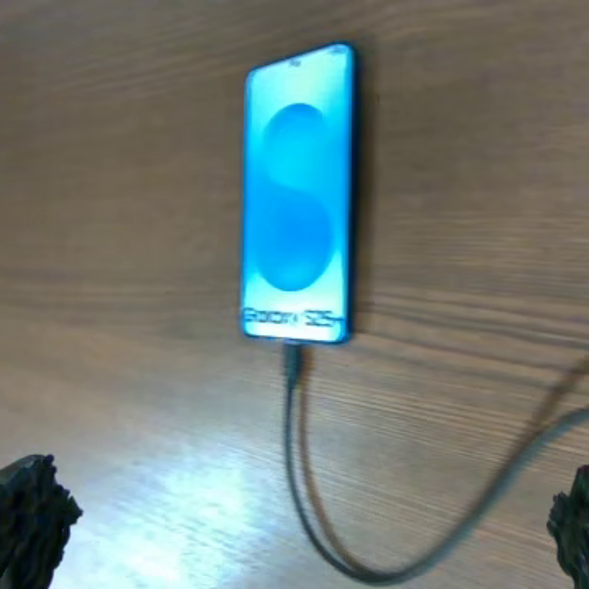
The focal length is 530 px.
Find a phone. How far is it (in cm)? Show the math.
Position in the image: (298, 164)
Opposite edges: (295, 338), (301, 54)
Size in the image = √((301 - 295)² + (338 - 54)²) = 284 px
Physical size ≈ 15.6 cm
Distance = focal length × physical size / size in the image = 530 × 15.6 / 284 = 29.1 cm
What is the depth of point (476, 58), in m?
0.246
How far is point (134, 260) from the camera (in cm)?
38.6
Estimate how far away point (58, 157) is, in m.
0.447
